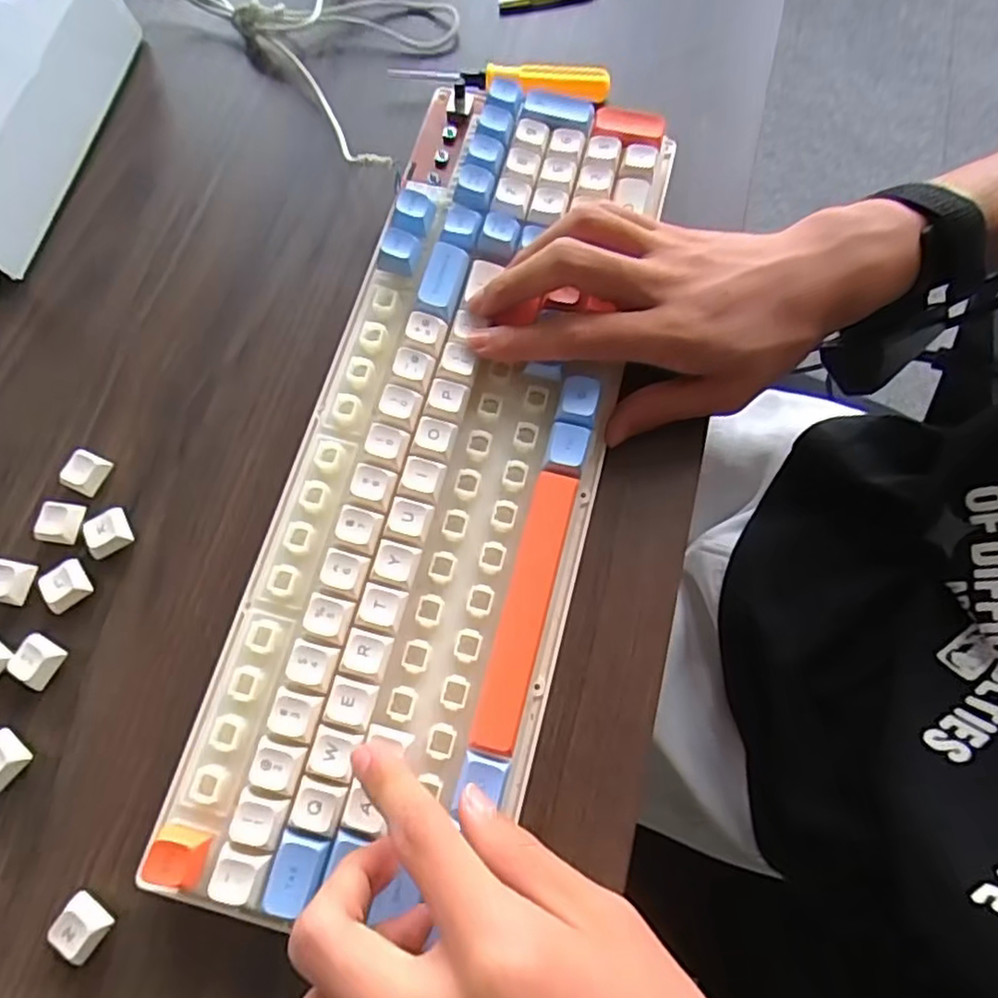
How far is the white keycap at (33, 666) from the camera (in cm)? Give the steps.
Opposite edges: (50, 639), (19, 683)
Actual span ~ 2.3 cm
Apparent span = sqrt((50 - 19)**2 + (683 - 639)**2) = 54 px
Focal length ~ 670 px
Depth = focal length * actual span / apparent span = 670 * 2.3 / 54 = 28.5 cm
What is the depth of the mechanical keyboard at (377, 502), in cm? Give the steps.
Opposite edges: (596, 95), (275, 929)
Actual span ~ 39.9 cm
Apparent span = sqrt((596 - 275)**2 + (929 - 95)**2) = 894 px
Depth = focal length * actual span / apparent span = 670 * 39.9 / 894 = 29.9 cm
